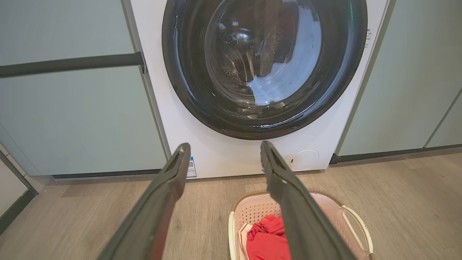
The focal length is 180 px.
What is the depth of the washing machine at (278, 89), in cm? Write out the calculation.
True size: about 60.8 cm
Edges: (152, 89), (358, 89)
Size in pixels = 358 - 152 = 206 px
Depth = focal length * true size / size in pixels = 180 * 60.8 / 206 = 53.1 cm
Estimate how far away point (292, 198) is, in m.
0.071
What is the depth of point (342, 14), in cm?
39.8
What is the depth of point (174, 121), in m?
0.546
